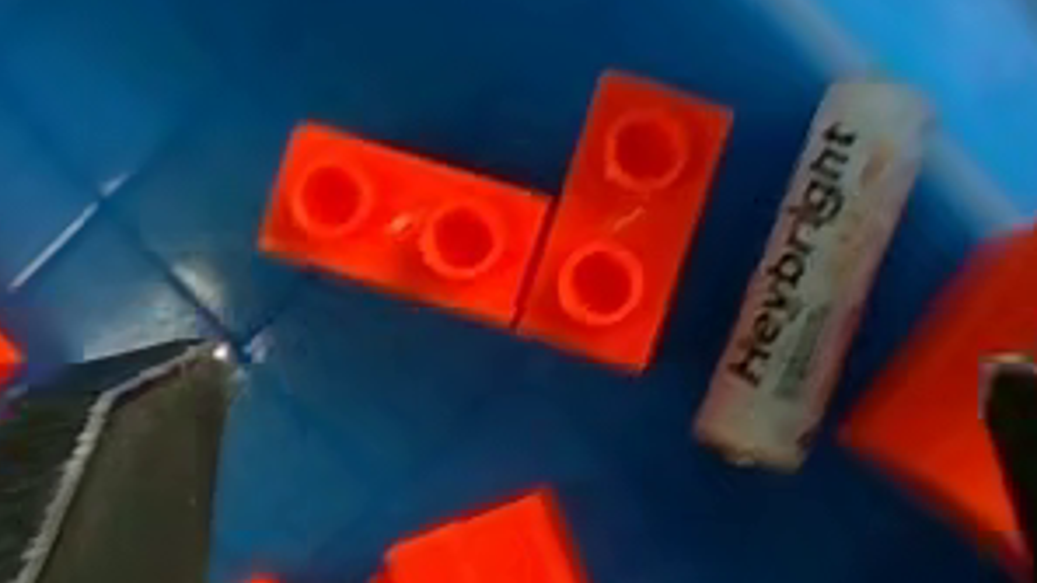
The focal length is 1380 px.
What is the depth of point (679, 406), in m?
0.170
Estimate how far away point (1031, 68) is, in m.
0.166
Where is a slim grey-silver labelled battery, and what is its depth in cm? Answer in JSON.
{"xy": [808, 263], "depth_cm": 16.1}
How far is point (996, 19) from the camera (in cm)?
16.7
